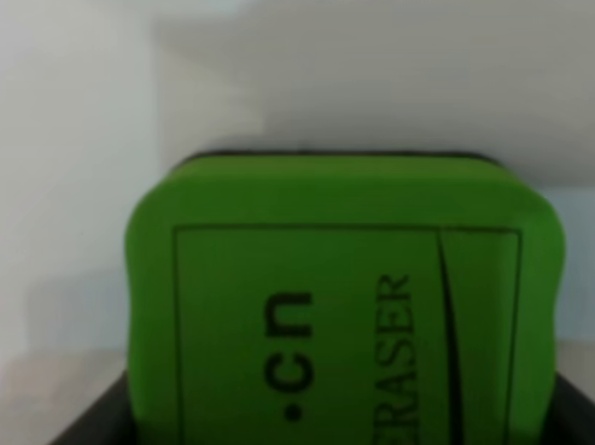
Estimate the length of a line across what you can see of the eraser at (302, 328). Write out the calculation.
Real size ≈ 5.4 cm
Edges: (129, 328), (553, 328)
Size in pixels = 553 - 129 = 424 px
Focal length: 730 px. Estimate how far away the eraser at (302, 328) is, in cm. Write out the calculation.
Depth = focal length * real size / size in pixels = 730 * 5.4 / 424 = 9.3 cm
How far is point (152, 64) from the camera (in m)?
0.110
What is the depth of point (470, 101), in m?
0.112
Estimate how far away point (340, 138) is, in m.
0.114
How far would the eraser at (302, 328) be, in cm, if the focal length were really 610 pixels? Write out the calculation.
Depth = focal length * real size / size in pixels = 610 * 5.4 / 424 = 7.8 cm
